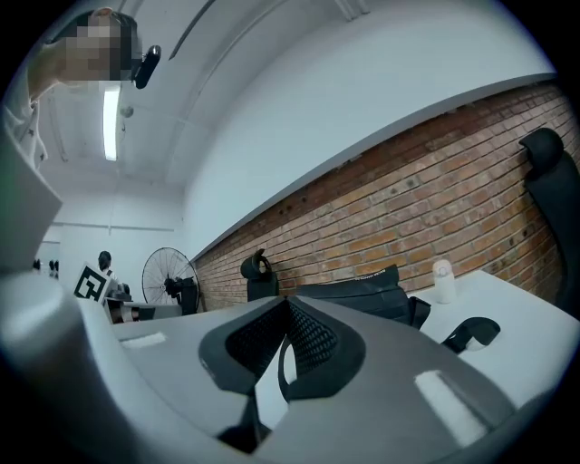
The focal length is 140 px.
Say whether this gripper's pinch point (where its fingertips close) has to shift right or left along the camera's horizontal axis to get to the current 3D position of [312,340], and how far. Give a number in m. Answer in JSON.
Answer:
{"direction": "right", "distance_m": 0.021}

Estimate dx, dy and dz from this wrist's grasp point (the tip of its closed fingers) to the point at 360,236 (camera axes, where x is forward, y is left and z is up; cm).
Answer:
(48.9, -33.6, 1.8)

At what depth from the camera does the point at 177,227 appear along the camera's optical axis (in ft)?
7.341

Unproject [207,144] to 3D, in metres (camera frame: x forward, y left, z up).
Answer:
(1.681, 1.225, 1.277)

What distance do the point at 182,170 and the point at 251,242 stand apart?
7.527 ft

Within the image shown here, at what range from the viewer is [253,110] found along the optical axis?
98.1 centimetres

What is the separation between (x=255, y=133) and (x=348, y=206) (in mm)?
891

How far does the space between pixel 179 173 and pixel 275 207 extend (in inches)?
97.95

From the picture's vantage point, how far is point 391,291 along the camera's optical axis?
0.784ft

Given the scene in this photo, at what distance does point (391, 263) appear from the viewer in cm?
49.9

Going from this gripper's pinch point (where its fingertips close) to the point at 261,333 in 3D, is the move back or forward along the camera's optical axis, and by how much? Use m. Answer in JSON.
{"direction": "back", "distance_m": 0.031}

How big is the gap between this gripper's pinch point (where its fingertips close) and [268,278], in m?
0.630

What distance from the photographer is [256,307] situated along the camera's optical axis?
0.277ft

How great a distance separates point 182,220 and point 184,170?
0.984 m

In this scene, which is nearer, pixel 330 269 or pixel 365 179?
pixel 365 179

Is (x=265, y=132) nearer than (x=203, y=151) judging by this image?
Yes

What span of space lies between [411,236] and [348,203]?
0.323 metres

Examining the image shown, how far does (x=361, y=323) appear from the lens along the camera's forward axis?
6.1cm

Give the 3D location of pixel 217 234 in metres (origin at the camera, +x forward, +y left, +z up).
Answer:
(1.225, 0.697, -0.046)

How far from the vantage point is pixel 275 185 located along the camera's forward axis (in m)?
0.760

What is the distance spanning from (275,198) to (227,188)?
1.952 ft

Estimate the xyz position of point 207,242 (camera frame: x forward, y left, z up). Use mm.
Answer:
(1380, 902, -144)

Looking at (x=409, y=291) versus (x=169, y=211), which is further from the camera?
(x=169, y=211)

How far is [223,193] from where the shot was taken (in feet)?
3.850

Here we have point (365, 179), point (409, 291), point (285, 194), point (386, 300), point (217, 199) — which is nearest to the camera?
point (386, 300)

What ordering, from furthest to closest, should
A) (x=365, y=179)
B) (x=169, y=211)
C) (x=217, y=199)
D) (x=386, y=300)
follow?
(x=169, y=211) → (x=217, y=199) → (x=365, y=179) → (x=386, y=300)

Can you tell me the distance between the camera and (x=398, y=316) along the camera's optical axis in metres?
0.207
